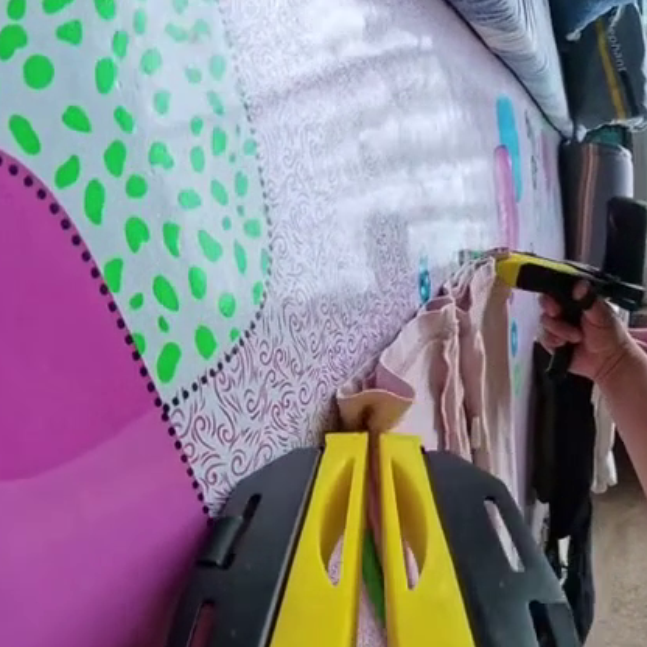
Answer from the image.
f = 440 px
1. How far off is the surface at 524,613 from whoever took this picture, in m?
It's about 0.059 m away.
2. Find out if the surface at 64,448 is farther than 0.2 m from the camera
No.
3. From where this photo was taken, how far away is the surface at 493,619, in m?
Looks like 0.059 m.
4. need distance the surface at 70,618 to the surface at 484,251
(Unit: m)
That's roughly 0.379 m.
5. For the surface at 47,414 and the surface at 594,352, whose distance to the camera is larger?
I'd go with the surface at 594,352.
